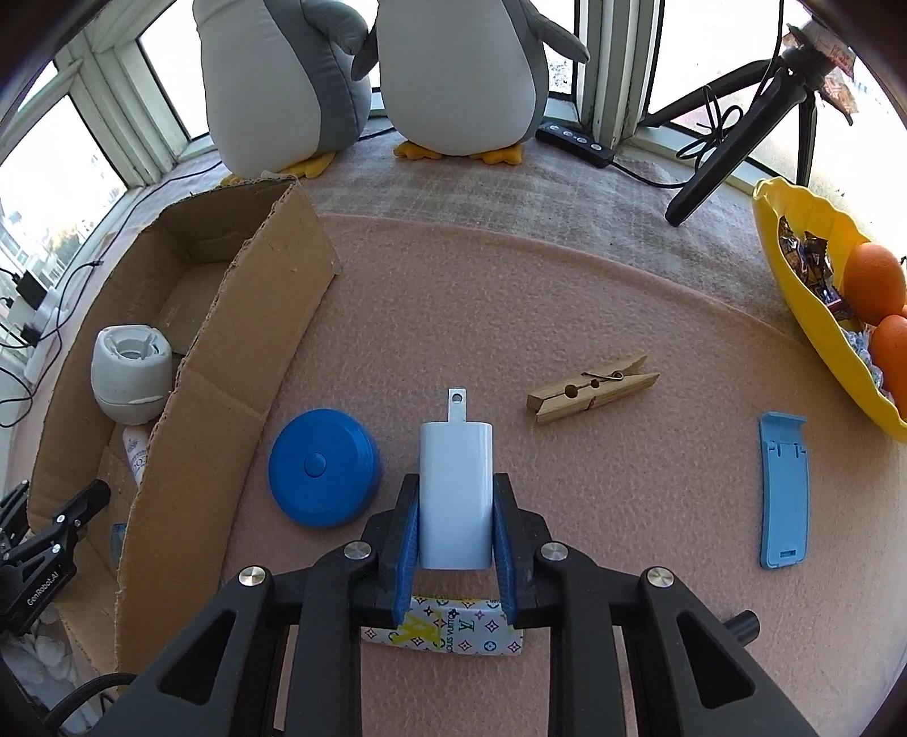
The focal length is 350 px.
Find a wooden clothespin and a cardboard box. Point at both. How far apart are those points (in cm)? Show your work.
Wooden clothespin: at (596, 387), depth ≈ 13.8 cm
Cardboard box: at (231, 272), depth ≈ 10.6 cm
Offset across the image ≈ 14.9 cm
Depth offset = 13.8 − 10.6 = 3.2 cm
Total distance = √(offset across the image² + depth offset²) = √(14.9² + 3.2²) = 15.2 cm
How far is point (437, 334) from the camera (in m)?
0.164
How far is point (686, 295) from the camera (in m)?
0.160
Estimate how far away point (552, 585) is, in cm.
7.0
